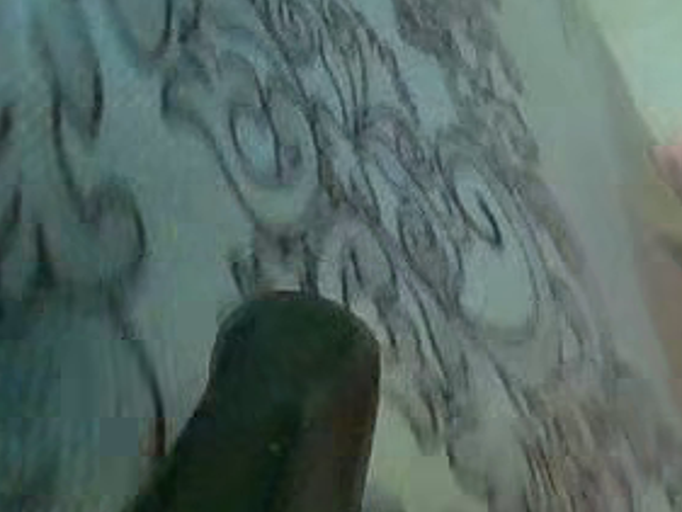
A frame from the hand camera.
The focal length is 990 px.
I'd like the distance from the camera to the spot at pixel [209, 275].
11.6 cm.
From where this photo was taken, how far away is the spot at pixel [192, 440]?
8.1 cm.
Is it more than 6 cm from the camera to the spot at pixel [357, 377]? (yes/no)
Yes.
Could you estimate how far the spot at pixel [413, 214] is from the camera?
16.9 cm.
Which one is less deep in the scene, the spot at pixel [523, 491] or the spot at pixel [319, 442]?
The spot at pixel [319, 442].
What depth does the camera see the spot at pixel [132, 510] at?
7.7 cm.
